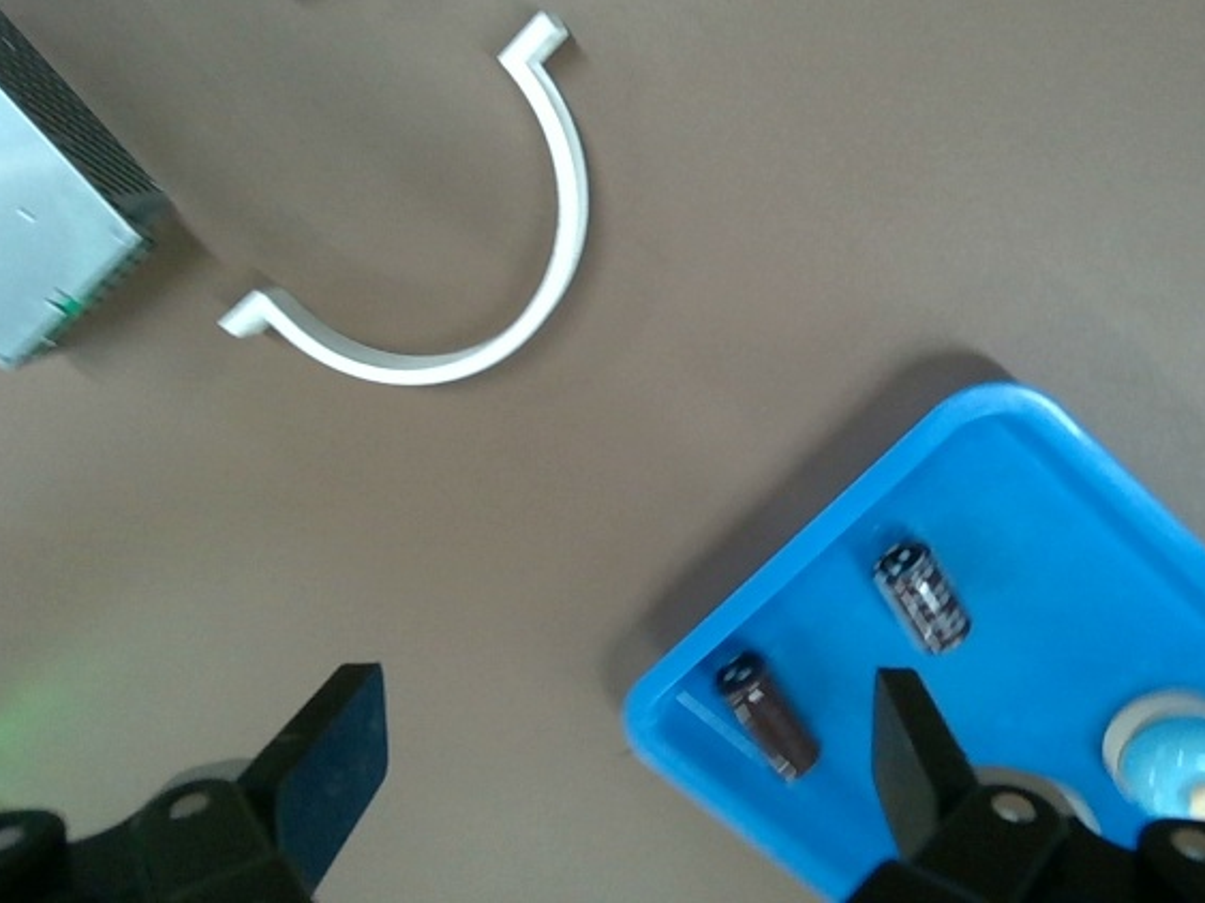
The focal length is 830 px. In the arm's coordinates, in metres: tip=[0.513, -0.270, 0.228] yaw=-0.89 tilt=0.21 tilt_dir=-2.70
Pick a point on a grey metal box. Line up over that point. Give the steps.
Grey metal box: pixel (56, 240)
Where the gripper would land: (683, 386)
Error right in the picture ≈ -0.260 m
Error up in the picture ≈ 0.076 m
Picture right, in the arm's axes = (cos(yaw), sin(yaw)) = (cos(-0.89), sin(-0.89)) = (0.629, -0.777)
Picture up, in the arm's axes = (-sin(yaw), cos(yaw)) = (0.777, 0.629)
Move = error right * picture right + error up * picture up = -0.260 * (0.629, -0.777) + 0.076 * (0.777, 0.629) = (-0.104, 0.250) m
New position = tip + move = (0.513, -0.270) + (-0.104, 0.250) = (0.409, -0.020) m
Distance to move = sqrt((-0.104)^2 + 0.250^2) = 0.271 m
Lined up before moving (within 0.02 m)? 0.271 >= 0.02, so no
